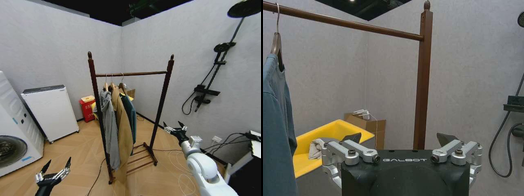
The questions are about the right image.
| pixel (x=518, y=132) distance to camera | 100.6 cm |
